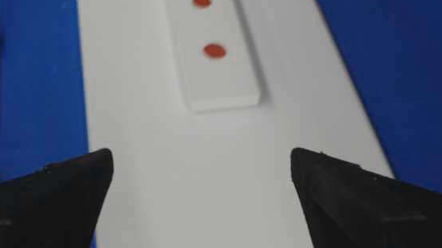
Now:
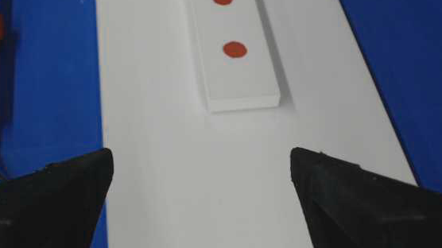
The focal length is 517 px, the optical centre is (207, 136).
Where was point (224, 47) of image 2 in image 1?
[205, 48]
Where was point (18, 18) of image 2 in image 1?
[2, 24]
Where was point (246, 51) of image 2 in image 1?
[226, 52]
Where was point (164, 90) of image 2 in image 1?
[148, 91]
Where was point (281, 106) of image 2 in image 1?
[261, 105]
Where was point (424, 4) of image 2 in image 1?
[397, 3]
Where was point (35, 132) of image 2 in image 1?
[22, 135]
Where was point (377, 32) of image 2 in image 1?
[351, 31]
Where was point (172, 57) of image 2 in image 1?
[154, 59]
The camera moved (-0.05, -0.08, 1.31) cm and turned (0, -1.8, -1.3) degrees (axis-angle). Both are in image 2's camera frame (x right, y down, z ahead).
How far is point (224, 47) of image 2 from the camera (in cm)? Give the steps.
Same point in image 1: (205, 48)
Lens distortion: small
With the camera's turn undone = (205, 48) rotated by (0, 1.8, 1.3) degrees = (223, 48)
Parallax in x = 223 - 224 = -1 px, too small to triangulate
Depth ~ 41.9 cm
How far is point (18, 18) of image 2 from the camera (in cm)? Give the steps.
Same point in image 1: (2, 24)
Lens distortion: small
With the camera's turn undone = (2, 24) rotated by (0, 1.8, 1.3) degrees = (23, 21)
Parallax in x = 23 - 18 = 5 px, too small to triangulate
Depth ~ 45.3 cm
